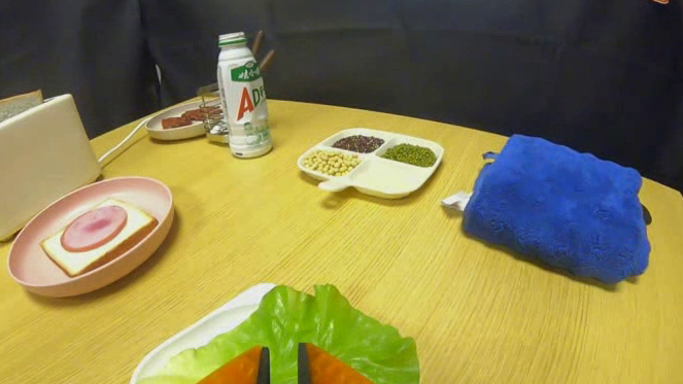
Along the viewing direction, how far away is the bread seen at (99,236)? 26.6 centimetres
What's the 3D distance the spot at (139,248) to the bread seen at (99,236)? 7.1 centimetres
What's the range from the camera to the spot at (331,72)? 68.2 centimetres
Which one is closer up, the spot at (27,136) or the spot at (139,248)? the spot at (139,248)
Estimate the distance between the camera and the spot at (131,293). 22.6 centimetres
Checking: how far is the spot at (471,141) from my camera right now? 46.7 centimetres
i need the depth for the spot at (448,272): 24.5 centimetres
